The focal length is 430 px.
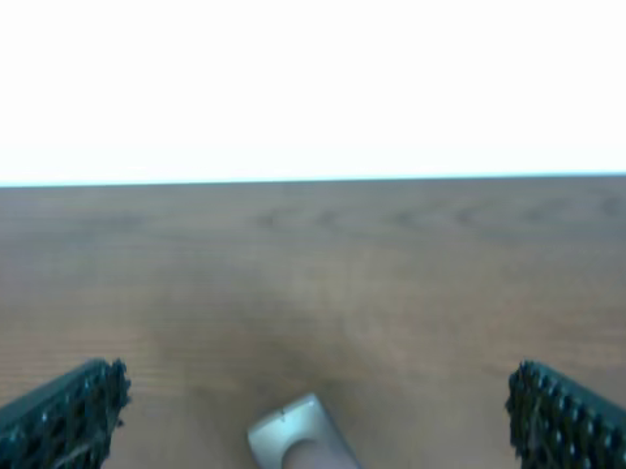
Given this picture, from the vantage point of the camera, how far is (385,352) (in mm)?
459

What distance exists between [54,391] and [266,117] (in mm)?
567

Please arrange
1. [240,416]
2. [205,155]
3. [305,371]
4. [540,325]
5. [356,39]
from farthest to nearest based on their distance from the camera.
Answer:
[205,155]
[356,39]
[540,325]
[305,371]
[240,416]

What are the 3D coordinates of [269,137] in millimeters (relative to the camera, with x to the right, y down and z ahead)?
(-65, -145, 631)

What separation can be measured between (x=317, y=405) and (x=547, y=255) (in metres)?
0.381

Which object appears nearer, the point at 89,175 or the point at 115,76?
the point at 115,76

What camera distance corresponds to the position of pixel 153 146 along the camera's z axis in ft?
2.064

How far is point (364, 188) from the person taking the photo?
2.194ft

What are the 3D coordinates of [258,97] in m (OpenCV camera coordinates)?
(-0.075, -0.191, 0.587)

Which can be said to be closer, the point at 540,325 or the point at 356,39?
the point at 540,325

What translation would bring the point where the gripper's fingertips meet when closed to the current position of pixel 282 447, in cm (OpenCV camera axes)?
(-2.7, 15.6, 28.1)

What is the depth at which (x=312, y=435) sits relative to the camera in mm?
384

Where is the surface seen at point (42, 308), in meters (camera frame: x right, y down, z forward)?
(-0.313, 0.085, 0.490)

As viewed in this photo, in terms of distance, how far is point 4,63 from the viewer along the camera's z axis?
0.535 m

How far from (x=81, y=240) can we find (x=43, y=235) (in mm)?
55

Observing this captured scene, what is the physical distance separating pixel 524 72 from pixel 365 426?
1.688 ft

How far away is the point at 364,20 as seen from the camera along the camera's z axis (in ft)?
1.731

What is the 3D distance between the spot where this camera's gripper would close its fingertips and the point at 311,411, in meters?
0.332

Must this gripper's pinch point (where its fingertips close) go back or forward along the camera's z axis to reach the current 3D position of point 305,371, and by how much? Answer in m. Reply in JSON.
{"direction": "forward", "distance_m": 0.346}

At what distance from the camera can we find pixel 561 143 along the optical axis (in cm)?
67.6

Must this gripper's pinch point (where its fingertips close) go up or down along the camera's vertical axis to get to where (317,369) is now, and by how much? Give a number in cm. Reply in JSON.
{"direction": "down", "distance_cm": 10.7}

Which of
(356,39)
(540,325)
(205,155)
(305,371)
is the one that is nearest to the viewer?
(305,371)

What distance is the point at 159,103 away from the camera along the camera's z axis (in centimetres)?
58.5

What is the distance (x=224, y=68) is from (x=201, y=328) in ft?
1.098

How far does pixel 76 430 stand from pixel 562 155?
2.567 feet

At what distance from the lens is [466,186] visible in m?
0.679

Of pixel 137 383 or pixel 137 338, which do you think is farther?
pixel 137 338
